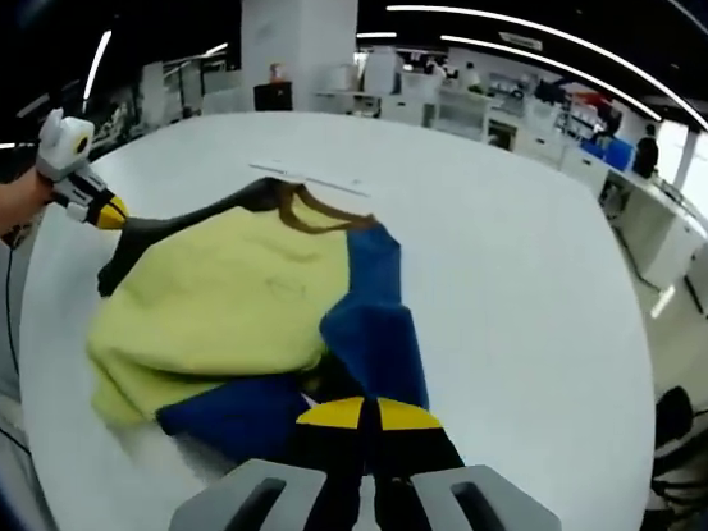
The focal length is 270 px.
Input: How long would a straight line from the yellow panel at (219, 315) to point (407, 45) be, in cm?
Output: 622.7 centimetres
Input: Can you tell how far point (281, 207) is from the camera, in cm?
Output: 34.1 centimetres
Input: Does the yellow panel at (219, 315) lie farther from the camera than point (493, 305)? Yes or no?
Output: no
Input: Farther one, point (407, 45) or point (557, 219)?
Output: point (407, 45)
Input: Depth reading at point (489, 126), in cm?
Output: 169.7 centimetres
Input: Depth-wise, which is further back, point (333, 76) or point (505, 392)?
Output: point (333, 76)
